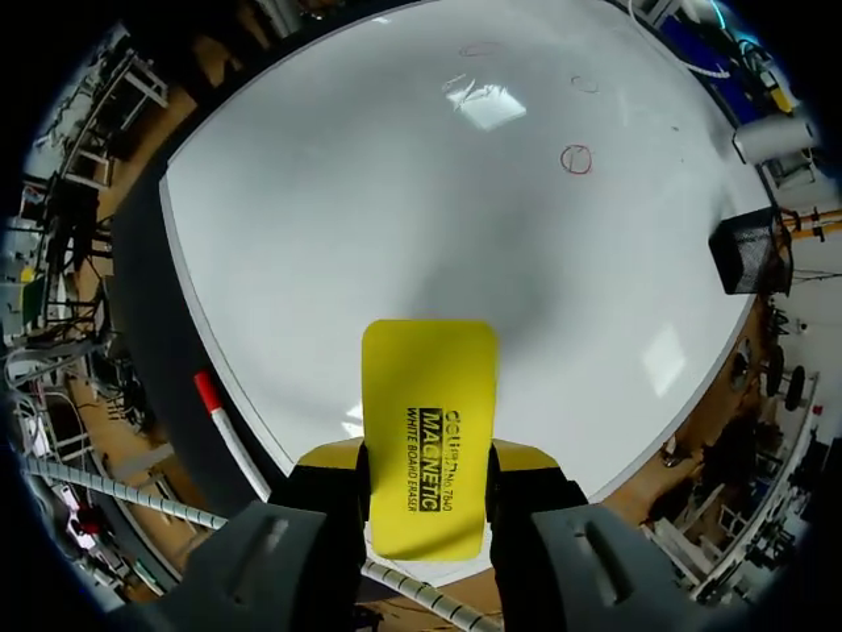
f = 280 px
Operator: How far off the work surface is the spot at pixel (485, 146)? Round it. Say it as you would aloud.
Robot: Zero centimetres.
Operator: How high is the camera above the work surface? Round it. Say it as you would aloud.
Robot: Eighteen centimetres.
